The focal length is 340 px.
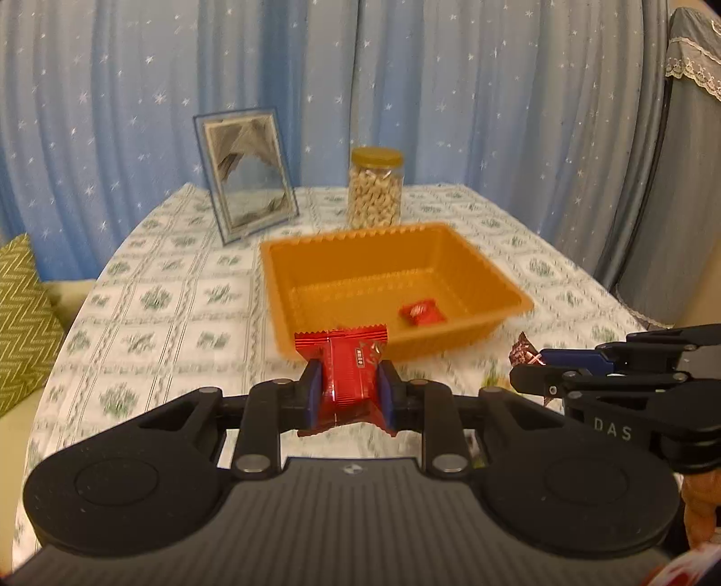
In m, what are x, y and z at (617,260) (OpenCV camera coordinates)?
(1.137, -0.106, 1.109)

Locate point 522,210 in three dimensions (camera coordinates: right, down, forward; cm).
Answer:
(57.0, -25.0, 100.6)

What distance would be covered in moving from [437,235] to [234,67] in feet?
2.034

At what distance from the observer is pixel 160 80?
603 millimetres

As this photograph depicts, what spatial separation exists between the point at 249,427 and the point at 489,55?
1.054 m

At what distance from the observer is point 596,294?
1.481 ft

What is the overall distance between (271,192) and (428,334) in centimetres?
40.5

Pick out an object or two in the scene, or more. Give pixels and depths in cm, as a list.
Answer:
- orange tray [509,289]: 35.2 cm
- patterned tablecloth [149,298]: 40.7 cm
- bright red snack packet [349,374]: 14.5 cm

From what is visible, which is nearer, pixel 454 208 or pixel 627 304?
pixel 454 208

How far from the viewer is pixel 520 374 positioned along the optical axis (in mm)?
182

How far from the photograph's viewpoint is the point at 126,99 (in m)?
0.605

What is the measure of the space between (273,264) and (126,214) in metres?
0.692

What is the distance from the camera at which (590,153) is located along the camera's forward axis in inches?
38.84

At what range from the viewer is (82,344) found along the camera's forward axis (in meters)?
0.322

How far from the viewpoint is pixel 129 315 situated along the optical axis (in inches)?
14.81

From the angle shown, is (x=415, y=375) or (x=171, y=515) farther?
(x=415, y=375)

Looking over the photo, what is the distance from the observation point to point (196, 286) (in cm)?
43.6

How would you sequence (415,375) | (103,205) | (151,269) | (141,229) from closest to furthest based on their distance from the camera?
1. (415,375)
2. (151,269)
3. (141,229)
4. (103,205)
